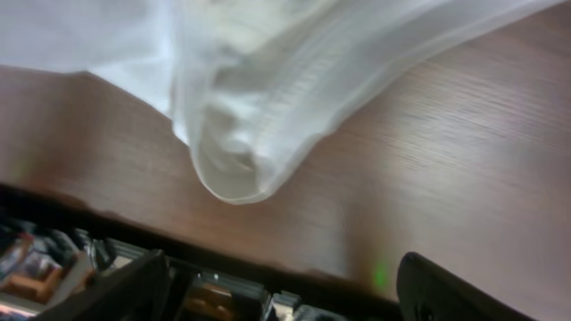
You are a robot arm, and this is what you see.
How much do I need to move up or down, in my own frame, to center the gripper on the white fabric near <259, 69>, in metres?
0.050 metres up
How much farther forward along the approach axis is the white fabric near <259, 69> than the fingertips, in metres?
0.092 metres
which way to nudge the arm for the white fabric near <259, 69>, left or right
left
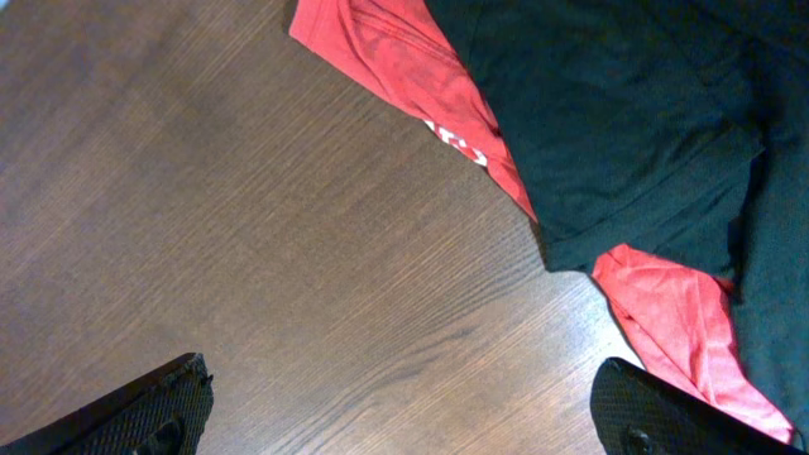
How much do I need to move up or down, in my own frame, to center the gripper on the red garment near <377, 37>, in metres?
0.073 metres up
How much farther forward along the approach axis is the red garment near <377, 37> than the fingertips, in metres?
0.243 metres
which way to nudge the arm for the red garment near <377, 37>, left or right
left
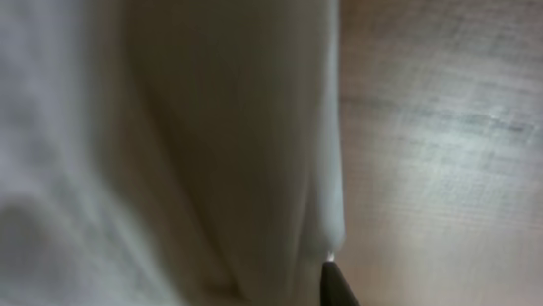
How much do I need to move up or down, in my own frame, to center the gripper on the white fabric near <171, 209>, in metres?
0.016 metres up
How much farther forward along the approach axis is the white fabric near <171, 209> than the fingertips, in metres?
0.010 metres
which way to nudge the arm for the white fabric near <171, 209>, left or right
left
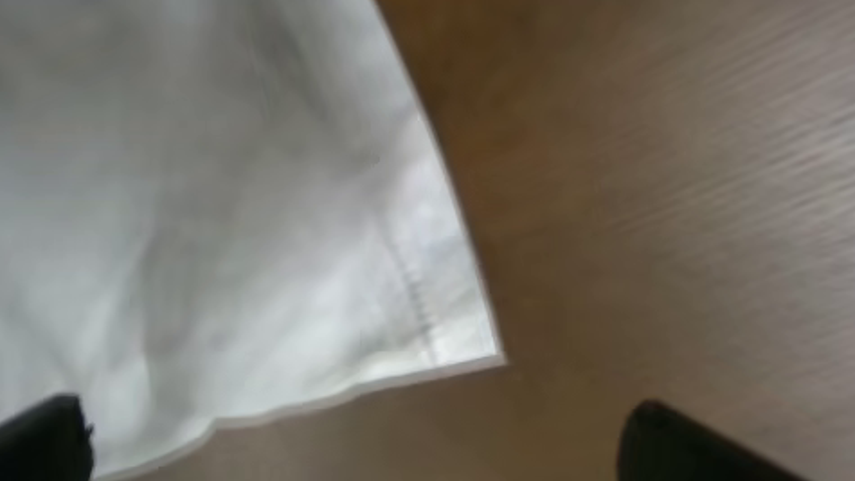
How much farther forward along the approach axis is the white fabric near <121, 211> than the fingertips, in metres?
0.085 metres
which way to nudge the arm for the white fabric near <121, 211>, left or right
left
